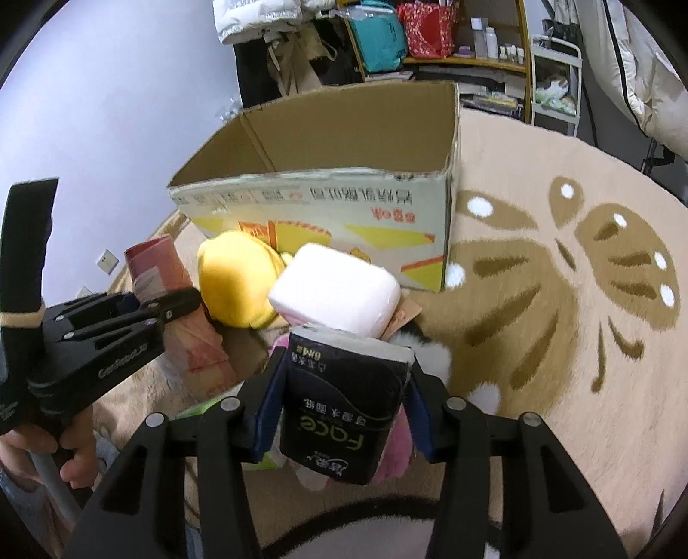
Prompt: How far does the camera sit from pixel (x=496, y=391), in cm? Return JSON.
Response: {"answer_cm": 14.5}

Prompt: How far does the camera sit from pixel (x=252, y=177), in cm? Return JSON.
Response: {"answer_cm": 14.8}

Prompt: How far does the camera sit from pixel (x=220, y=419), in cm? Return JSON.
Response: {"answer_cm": 6.6}

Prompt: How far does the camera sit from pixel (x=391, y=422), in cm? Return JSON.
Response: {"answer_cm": 8.7}

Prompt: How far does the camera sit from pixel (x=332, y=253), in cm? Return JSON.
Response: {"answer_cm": 17.9}

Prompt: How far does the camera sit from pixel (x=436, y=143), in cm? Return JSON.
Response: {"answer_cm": 22.0}

